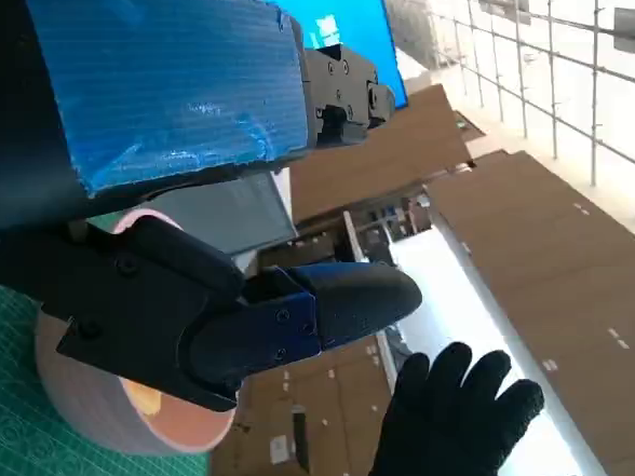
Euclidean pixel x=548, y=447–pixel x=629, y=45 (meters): 2.6
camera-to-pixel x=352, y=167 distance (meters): 3.8
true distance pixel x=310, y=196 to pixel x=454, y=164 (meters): 1.4
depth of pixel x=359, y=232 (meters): 4.0
